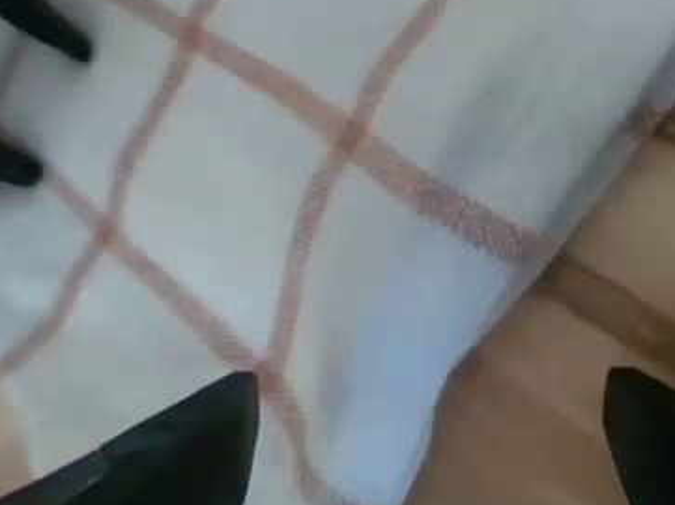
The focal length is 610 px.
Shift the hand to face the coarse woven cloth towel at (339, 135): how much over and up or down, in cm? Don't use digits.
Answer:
Two centimetres to the left and four centimetres up.
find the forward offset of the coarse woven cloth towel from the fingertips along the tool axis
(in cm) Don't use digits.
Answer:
Four centimetres.
